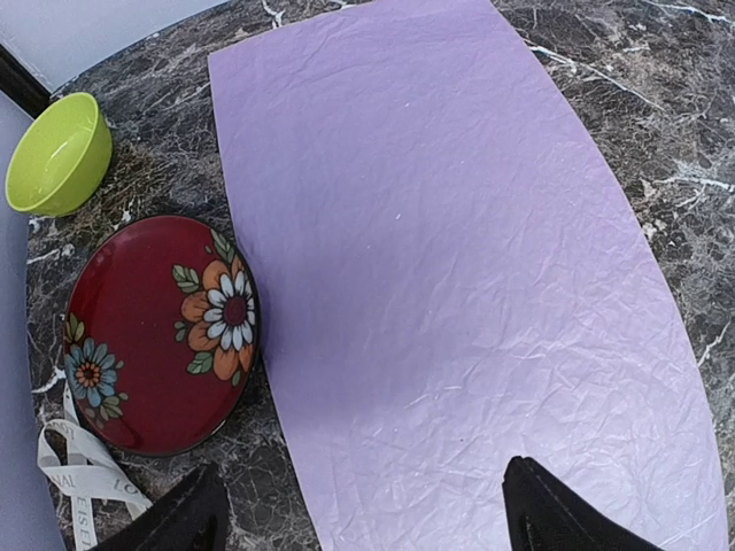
Which is closer to the camera if you compare the red flowered plate at 161,333 and the spot at pixel 372,513? Use a full sentence.
Answer: Of the red flowered plate at 161,333 and the spot at pixel 372,513, the lower depth value goes to the spot at pixel 372,513.
Let me know the depth of the small green bowl at 57,155. Use a full sentence.
Answer: The distance between the lens and the small green bowl at 57,155 is 0.279 meters.
How far away does the spot at pixel 449,186 sit from the point where this was shot? Use a full sentence.
Answer: The distance from the camera to the spot at pixel 449,186 is 0.246 meters.
How far is the spot at pixel 351,62 from where the picture was taken? Use a full sentence.
Answer: The scene depth at the spot at pixel 351,62 is 0.286 meters.
Which is the more distant of the spot at pixel 608,414 and the spot at pixel 195,33? Use a full sentence.
Answer: Between the spot at pixel 608,414 and the spot at pixel 195,33, the one lying at greater depth is the spot at pixel 195,33.
distance from camera to the spot at pixel 265,137? Tell me briefly.
Answer: The depth of the spot at pixel 265,137 is 0.273 meters.
